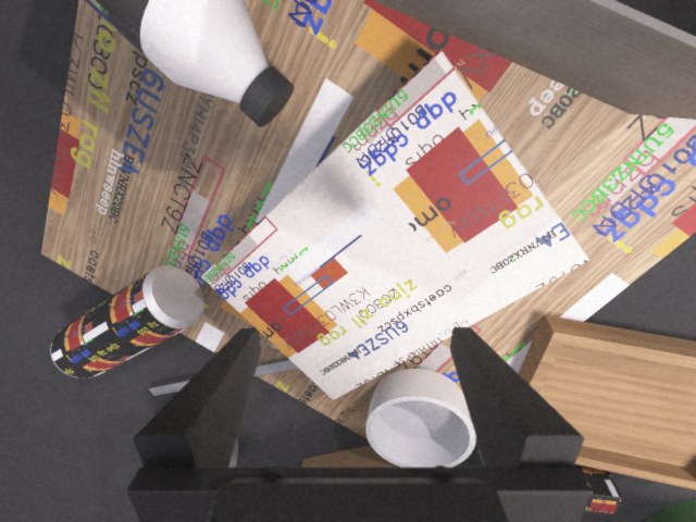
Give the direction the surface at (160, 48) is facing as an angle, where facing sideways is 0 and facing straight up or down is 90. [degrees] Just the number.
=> 65
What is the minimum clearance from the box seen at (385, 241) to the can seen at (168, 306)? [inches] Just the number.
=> 1.3
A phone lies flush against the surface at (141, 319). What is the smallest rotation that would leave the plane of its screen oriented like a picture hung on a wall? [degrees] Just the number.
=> 86
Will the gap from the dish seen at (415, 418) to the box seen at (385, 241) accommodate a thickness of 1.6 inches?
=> No.
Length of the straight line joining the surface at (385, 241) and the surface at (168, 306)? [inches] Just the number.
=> 6.6
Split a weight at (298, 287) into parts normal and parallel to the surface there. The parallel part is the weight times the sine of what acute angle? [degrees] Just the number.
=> 0
